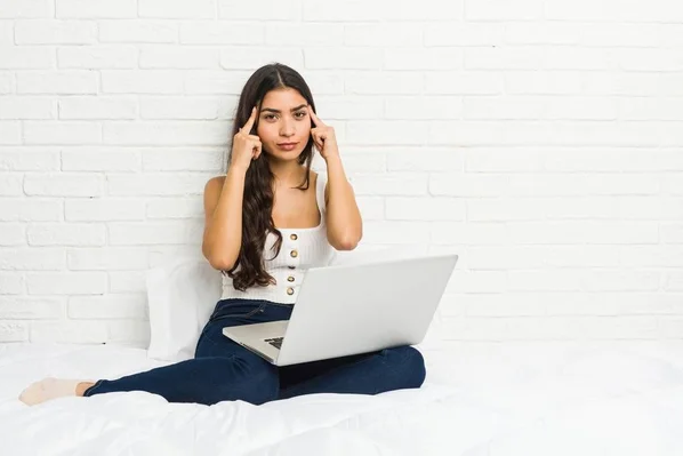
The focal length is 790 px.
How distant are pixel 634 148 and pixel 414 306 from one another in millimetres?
1038

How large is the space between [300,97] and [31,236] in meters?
0.86

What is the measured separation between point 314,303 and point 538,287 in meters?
1.07

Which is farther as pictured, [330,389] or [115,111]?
[115,111]

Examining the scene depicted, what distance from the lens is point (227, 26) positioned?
7.09 feet

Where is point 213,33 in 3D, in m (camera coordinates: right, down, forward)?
(-0.35, -0.53, 2.16)

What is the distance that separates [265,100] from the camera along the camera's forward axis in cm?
201

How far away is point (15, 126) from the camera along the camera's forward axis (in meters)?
2.17

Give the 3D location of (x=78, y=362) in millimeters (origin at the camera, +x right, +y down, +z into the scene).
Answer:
(-630, 322, 1882)

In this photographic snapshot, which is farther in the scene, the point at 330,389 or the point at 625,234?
the point at 625,234

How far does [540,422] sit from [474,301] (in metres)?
0.94

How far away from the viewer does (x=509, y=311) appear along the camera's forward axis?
2.31 metres

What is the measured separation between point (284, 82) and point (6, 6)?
0.81 m

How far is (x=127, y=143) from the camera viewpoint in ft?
7.16

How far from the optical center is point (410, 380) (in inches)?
65.1

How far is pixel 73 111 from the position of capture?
2.17 metres

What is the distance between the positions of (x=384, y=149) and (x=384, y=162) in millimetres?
39

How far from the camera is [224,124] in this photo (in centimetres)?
219

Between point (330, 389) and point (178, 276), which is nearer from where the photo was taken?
point (330, 389)

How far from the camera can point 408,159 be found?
2.23 meters

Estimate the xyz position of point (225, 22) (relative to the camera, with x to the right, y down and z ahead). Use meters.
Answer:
(-0.32, -0.56, 2.16)
